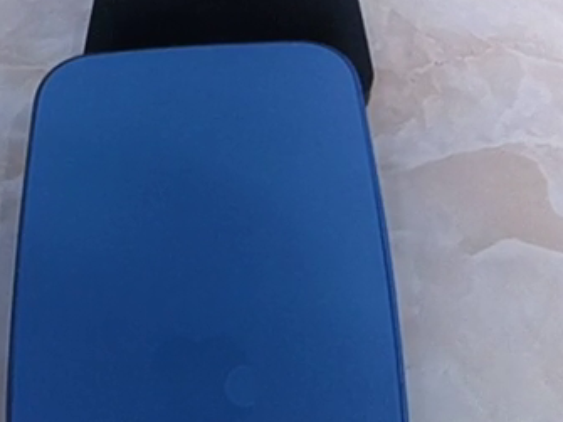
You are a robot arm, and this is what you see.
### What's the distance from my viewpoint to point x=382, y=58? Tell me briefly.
Along the camera's viewing axis, point x=382, y=58 is 0.152 metres out.

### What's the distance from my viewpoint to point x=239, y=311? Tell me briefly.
Along the camera's viewing axis, point x=239, y=311 is 0.106 metres out.

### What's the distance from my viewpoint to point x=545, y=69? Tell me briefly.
Along the camera's viewing axis, point x=545, y=69 is 0.155 metres out.

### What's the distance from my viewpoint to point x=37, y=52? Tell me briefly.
Along the camera's viewing axis, point x=37, y=52 is 0.148 metres out.

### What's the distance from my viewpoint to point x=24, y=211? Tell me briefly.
Along the camera's viewing axis, point x=24, y=211 is 0.112 metres out.

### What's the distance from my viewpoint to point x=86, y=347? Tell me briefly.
Along the camera's viewing axis, point x=86, y=347 is 0.101 metres out.

